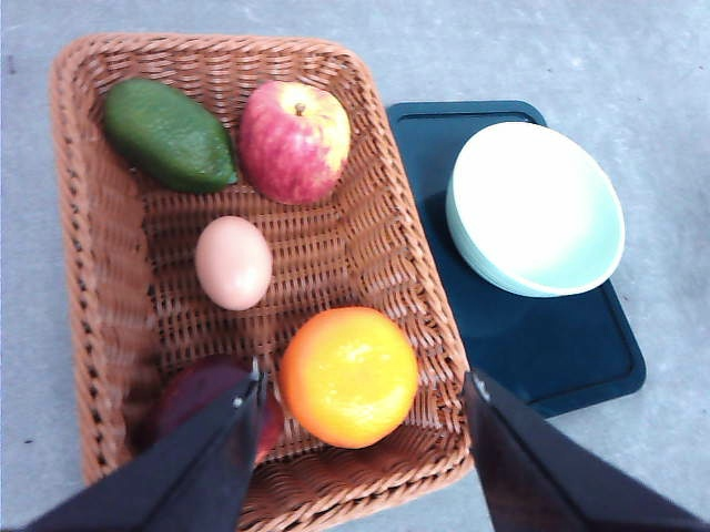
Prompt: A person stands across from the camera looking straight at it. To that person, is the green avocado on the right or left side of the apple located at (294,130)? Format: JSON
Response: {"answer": "right"}

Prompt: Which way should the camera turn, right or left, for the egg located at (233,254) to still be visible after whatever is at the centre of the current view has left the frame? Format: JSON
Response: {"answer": "left"}

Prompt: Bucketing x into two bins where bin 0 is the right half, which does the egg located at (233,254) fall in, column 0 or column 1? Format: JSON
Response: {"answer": "column 1"}

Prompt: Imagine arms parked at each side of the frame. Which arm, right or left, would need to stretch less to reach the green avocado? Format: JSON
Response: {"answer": "left"}

